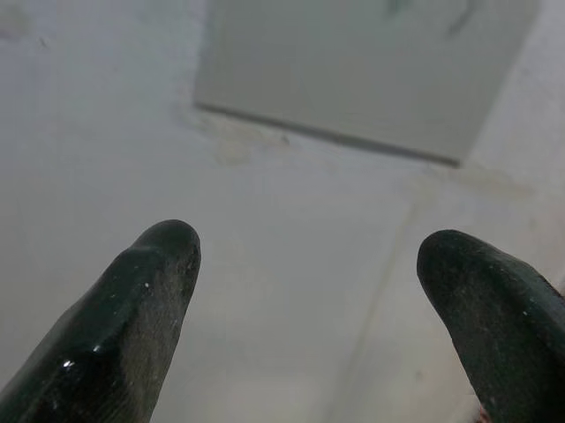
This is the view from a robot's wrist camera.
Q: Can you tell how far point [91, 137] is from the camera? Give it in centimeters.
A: 31.4 centimeters
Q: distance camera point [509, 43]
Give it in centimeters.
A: 33.5 centimeters
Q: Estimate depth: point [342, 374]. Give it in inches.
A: 21.7 inches
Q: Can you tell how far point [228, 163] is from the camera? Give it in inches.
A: 13.7 inches
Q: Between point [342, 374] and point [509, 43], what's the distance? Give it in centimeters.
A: 47.9 centimeters
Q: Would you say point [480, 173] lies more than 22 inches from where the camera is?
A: no
